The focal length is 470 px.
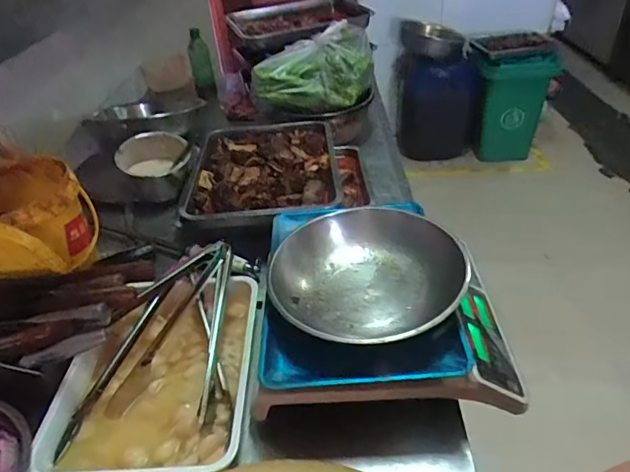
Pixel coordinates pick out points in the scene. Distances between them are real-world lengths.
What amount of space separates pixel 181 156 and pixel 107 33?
644 millimetres

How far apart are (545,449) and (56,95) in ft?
6.061

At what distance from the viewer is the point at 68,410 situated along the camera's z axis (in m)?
0.583

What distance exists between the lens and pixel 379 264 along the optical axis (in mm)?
671

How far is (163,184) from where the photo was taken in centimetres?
97.3

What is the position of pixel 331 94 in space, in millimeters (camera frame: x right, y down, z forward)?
(38, -317, 1054)

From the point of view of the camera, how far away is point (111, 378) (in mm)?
642

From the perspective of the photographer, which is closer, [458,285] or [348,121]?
[458,285]

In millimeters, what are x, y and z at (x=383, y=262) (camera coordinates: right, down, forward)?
(97, 37, 671)

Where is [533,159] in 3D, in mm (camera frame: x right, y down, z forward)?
(953, -333, 2056)

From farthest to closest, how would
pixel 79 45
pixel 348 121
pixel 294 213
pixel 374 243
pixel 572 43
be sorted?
pixel 572 43 → pixel 79 45 → pixel 348 121 → pixel 294 213 → pixel 374 243

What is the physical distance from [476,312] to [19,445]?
58.1 cm

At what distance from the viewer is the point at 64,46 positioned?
1380 mm

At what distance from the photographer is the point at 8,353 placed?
59.6cm

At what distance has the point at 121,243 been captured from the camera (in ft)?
2.944

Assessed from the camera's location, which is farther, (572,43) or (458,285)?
(572,43)

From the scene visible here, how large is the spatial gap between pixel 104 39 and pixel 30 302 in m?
0.999

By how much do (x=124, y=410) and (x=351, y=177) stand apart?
1.996 feet

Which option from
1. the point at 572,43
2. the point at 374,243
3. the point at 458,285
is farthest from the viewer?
the point at 572,43

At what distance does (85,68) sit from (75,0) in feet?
0.592

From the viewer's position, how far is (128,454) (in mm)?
562

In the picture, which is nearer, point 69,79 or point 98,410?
point 98,410

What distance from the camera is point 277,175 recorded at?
0.865m
